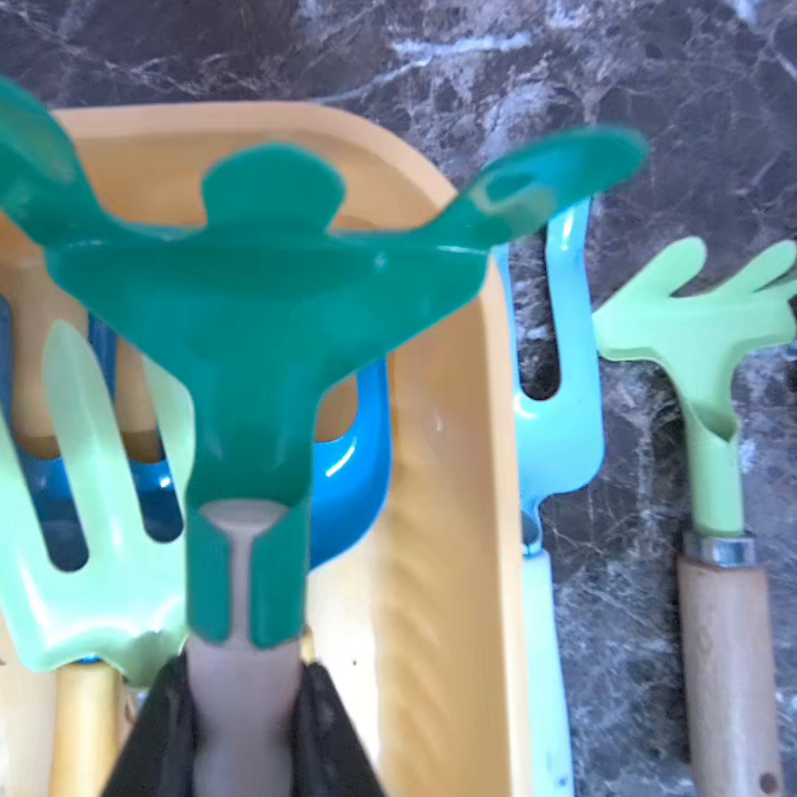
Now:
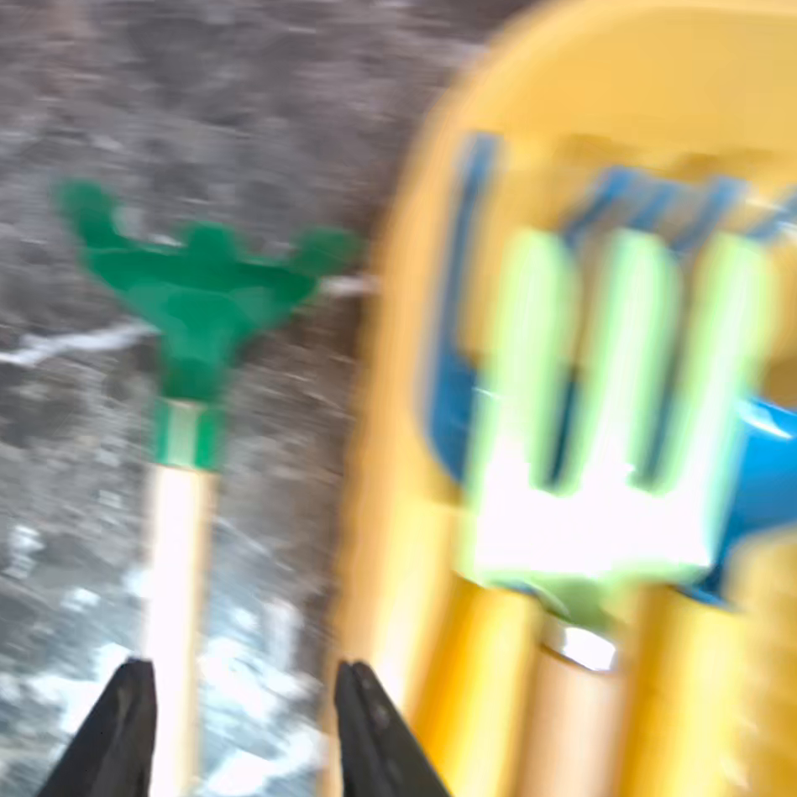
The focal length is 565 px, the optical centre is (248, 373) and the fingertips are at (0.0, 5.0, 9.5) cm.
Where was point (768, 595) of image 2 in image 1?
[381, 606]
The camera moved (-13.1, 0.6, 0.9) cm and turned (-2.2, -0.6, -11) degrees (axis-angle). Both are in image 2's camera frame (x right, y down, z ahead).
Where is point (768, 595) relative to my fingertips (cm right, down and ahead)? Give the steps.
In image 1: (381, 606)
Lens distortion: small
Corrected for the turn = (381, 606) rotated by (2.2, 0.6, 11) degrees = (341, 603)
Parallax in x = 341 - 768 = -427 px
Pixels from centre = 341 - 248 = 93 px
Depth = (focal length * move right - pixels from centre * move ahead) / parallax = (565 * (-13.1) - 93 * 0.9) / (-427) = (-7401.5 - 83.7) / (-427) = -7485.2 / (-427) = 17.5 cm
Right of the camera ≈ 16.2 cm
Down from the camera ≈ 6.5 cm
From the fingertips = (right, down, depth) - fingertips = (16.2, 6.5, 17.5) - (0.0, 5.0, 9.5) = (16.2, 1.5, 8.0) cm
If I closed now, would that point be between the fingertips? no
